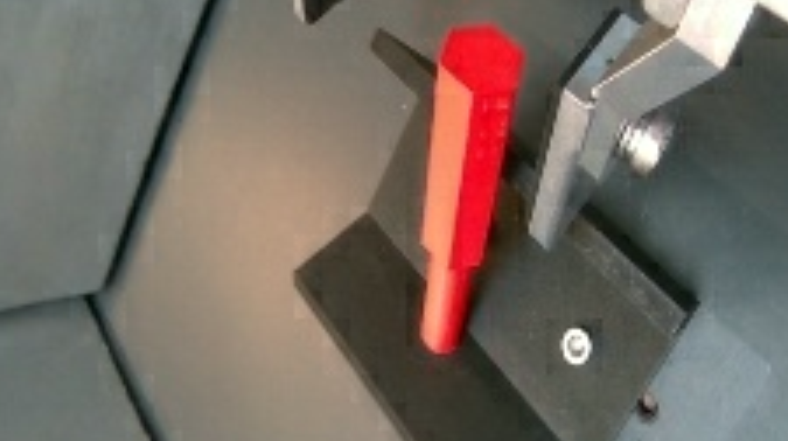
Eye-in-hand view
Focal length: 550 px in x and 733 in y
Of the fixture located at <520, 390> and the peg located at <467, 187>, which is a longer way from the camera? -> The fixture.
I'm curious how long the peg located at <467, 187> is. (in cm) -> 10.1 cm.
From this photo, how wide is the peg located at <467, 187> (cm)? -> 2.2 cm.
